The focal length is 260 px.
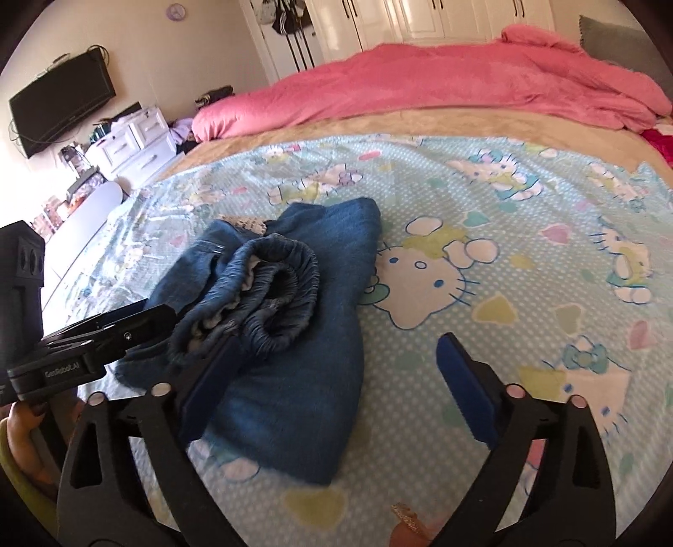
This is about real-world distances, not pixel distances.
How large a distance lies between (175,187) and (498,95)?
0.824 m

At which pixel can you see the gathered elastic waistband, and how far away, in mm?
[269, 286], 170 mm

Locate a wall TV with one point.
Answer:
(63, 105)

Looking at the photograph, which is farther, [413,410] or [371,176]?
[371,176]

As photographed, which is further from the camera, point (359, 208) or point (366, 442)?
point (359, 208)

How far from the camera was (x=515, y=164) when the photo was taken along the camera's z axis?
0.840 feet

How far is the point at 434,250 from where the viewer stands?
0.671ft

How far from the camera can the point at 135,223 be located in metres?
0.464

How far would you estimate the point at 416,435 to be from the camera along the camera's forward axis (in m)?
0.114

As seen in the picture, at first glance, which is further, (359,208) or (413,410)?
(359,208)

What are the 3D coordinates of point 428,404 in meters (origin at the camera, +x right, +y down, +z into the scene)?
(0.052, 0.077, 0.125)

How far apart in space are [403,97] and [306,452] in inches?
25.44

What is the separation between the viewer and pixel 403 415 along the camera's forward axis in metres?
0.125

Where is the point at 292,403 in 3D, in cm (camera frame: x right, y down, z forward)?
(-2.5, 7.7, 13.1)

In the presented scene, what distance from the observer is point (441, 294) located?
17.4cm

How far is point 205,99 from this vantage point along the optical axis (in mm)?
1713

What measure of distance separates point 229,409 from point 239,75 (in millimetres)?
3227

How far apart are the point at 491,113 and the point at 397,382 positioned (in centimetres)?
58.7

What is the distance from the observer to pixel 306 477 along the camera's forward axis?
0.336 ft
